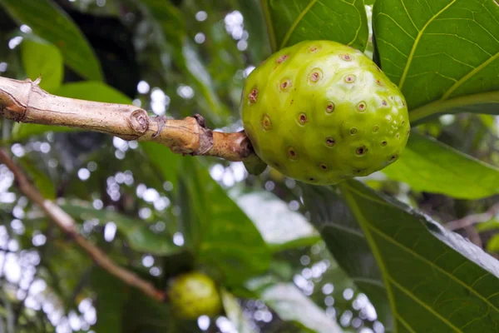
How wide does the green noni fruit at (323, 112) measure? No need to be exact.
~6 cm.
